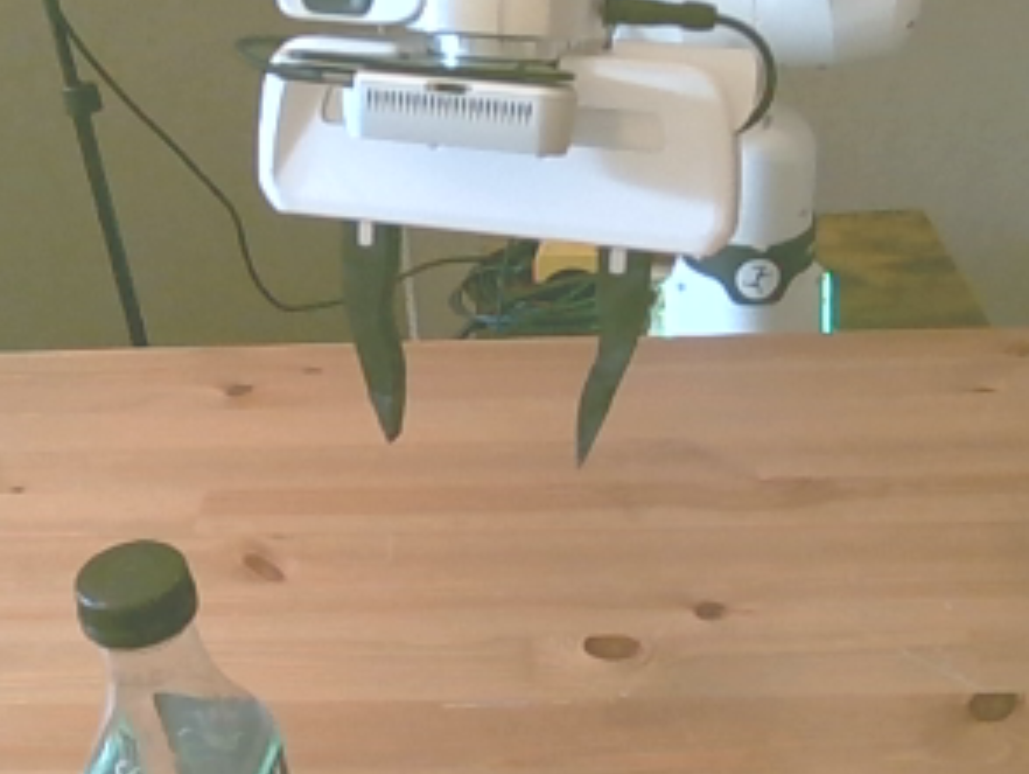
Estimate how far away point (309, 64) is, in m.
0.54
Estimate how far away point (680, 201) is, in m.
0.53
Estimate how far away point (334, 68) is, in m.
0.54
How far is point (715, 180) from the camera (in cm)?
52.4
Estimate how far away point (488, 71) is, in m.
0.52
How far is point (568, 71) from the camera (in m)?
0.52
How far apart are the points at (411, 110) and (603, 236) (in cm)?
9.2
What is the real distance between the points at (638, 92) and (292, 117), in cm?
14.2
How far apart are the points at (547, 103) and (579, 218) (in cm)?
4.6
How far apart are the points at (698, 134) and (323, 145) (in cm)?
15.2
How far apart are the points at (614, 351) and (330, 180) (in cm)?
13.6
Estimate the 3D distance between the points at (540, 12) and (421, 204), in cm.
9.5
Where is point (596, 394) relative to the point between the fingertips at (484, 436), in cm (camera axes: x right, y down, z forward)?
4.8, -1.7, -3.0
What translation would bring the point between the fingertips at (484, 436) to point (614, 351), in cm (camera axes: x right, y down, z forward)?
5.5, -3.4, -3.7
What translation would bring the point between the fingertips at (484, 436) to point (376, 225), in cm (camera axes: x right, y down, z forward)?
-4.4, -8.7, -3.2
